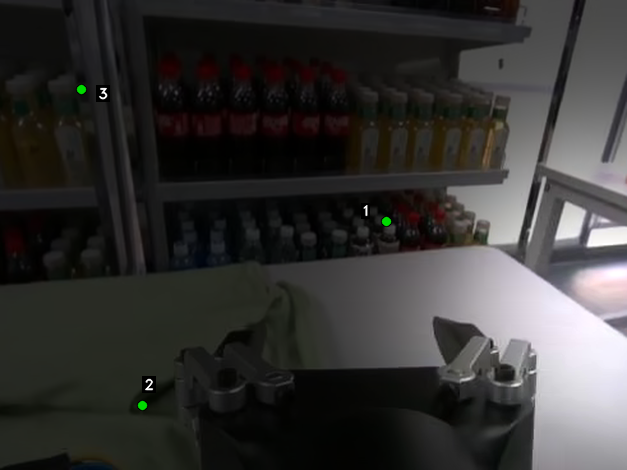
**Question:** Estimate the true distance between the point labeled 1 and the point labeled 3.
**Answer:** approx. 29.8 in

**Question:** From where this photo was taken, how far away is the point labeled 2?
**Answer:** approx. 11.0 in

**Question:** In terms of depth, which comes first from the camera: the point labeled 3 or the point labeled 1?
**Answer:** the point labeled 3

